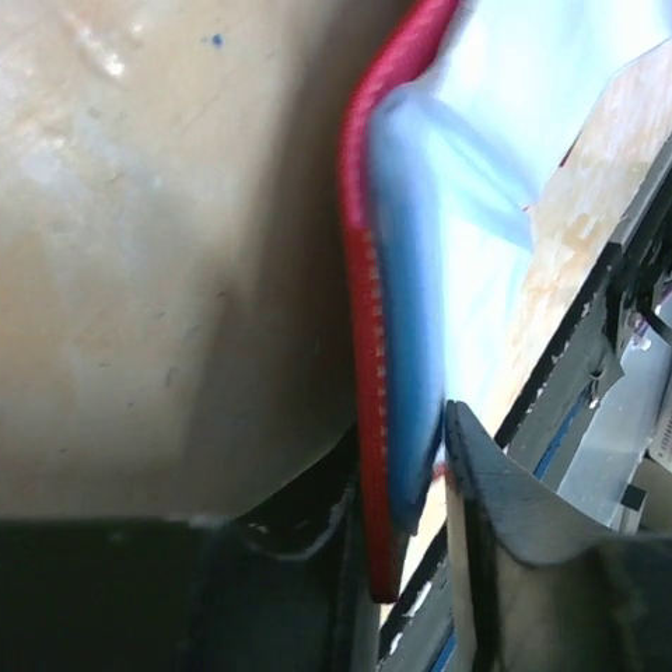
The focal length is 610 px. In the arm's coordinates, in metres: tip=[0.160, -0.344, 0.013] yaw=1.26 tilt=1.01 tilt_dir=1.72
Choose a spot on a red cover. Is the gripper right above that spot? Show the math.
Red cover: pixel (406, 55)
Going straight down, the gripper lands at: (387, 403)
Error right in the picture: about -0.006 m, ignoring height (the point only appears right of the landing spot because of the viewpoint)
Error up in the picture: about 0.081 m
Picture right, in the arm's axes = (cos(yaw), sin(yaw)) = (cos(1.26), sin(1.26)) = (0.306, 0.952)
Picture up, in the arm's axes = (-sin(yaw), cos(yaw)) = (-0.952, 0.306)
Move = error right * picture right + error up * picture up = -0.006 * (0.306, 0.952) + 0.081 * (-0.952, 0.306) = (-0.079, 0.019) m
Target = tip + move = (0.160, -0.344) + (-0.079, 0.019) = (0.081, -0.325) m
Length of the move = sqrt((-0.079)^2 + 0.019^2) = 0.081 m
Lined up (within 0.02 m)? 0.081 >= 0.02, so no
